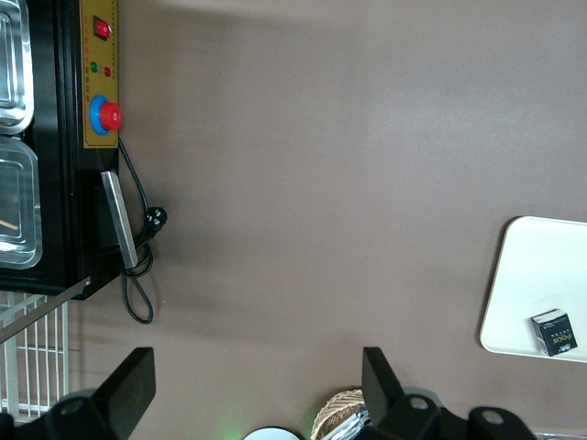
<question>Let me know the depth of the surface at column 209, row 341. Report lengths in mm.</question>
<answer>663</answer>
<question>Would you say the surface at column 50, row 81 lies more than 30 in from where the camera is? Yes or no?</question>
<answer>No.</answer>
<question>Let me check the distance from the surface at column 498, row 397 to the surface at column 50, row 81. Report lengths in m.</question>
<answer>0.884</answer>
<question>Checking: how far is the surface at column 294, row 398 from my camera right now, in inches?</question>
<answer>26.9</answer>
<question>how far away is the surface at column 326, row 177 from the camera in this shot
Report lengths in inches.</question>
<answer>23.1</answer>
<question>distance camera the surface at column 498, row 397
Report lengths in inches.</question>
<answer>26.6</answer>
